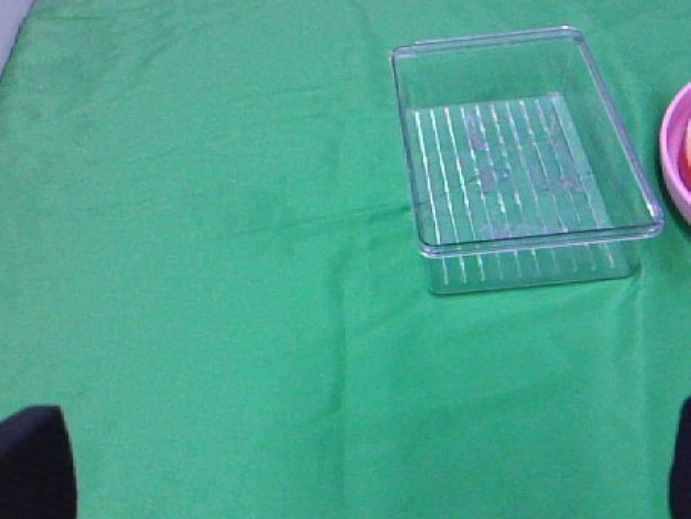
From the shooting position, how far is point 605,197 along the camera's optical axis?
47.1 centimetres

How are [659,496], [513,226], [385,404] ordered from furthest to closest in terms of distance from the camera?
[513,226]
[385,404]
[659,496]

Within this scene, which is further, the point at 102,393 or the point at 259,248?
the point at 259,248

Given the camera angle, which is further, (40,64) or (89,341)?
(40,64)

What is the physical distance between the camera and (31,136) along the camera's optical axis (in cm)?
56.3

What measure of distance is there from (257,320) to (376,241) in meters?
0.090

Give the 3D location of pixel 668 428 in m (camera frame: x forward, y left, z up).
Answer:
(0.375, -0.163, -0.085)

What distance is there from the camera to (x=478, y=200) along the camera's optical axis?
19.11 inches

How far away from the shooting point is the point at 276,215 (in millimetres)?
493

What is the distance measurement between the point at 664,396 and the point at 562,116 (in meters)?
0.223

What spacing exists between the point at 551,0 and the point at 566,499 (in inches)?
16.63

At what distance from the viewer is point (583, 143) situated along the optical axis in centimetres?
50.4

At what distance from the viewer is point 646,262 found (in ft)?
1.442

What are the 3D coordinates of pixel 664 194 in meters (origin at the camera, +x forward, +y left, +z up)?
(0.471, -0.202, 0.041)

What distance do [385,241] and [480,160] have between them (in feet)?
0.312

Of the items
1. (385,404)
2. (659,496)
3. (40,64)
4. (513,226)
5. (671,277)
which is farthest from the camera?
(40,64)

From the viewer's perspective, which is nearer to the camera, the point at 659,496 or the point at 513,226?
the point at 659,496

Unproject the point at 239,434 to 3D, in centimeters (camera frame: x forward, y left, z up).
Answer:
(39.7, 5.5, -9.2)

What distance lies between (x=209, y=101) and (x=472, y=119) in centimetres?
19.9

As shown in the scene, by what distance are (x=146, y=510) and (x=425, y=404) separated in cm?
14.9

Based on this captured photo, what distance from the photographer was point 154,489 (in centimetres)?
38.2

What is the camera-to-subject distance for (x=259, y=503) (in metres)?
0.373

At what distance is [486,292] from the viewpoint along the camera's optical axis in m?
0.438
